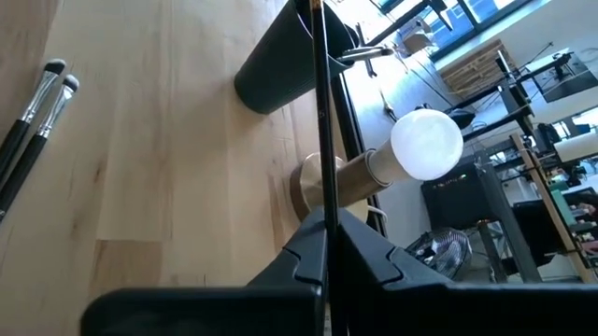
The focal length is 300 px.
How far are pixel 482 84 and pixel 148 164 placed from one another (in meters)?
5.57

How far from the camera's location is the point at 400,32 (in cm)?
394.5

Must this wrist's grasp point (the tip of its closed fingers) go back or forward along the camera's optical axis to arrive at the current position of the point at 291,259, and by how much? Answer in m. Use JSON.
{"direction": "back", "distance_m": 0.042}

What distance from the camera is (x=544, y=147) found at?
2.60 metres

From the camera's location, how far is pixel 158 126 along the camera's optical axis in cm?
23.3

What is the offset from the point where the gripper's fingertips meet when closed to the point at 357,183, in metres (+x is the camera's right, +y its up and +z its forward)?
(0.038, 0.004, 0.173)

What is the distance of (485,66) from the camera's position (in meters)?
4.63

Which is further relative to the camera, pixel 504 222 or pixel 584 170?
pixel 584 170

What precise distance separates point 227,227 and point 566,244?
267.4 centimetres

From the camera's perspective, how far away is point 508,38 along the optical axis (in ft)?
14.16

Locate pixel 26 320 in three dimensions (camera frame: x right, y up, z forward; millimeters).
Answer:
(-133, -73, 144)

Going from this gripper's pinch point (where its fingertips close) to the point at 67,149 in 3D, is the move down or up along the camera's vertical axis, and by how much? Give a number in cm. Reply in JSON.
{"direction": "up", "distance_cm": 3.0}

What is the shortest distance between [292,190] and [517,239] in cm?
240.5

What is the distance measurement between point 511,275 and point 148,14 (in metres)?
2.67

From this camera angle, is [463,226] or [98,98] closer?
[98,98]

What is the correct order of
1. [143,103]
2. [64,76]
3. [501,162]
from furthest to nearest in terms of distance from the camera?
1. [501,162]
2. [143,103]
3. [64,76]

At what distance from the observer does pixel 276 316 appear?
3.5 centimetres

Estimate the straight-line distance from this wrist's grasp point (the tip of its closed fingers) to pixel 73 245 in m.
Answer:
0.15

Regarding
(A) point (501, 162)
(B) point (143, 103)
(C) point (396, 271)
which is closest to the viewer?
(C) point (396, 271)

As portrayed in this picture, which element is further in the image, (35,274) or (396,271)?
(35,274)

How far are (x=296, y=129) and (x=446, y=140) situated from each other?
0.17 m

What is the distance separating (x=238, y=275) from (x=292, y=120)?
0.632ft

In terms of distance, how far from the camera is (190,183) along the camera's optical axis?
0.23 meters

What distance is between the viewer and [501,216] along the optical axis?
2.23m

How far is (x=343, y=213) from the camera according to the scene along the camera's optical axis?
99 mm

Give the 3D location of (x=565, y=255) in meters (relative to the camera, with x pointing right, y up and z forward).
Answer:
(1.929, -0.649, 2.220)

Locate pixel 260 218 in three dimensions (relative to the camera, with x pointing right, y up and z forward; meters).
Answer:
(-0.040, -0.045, 0.267)
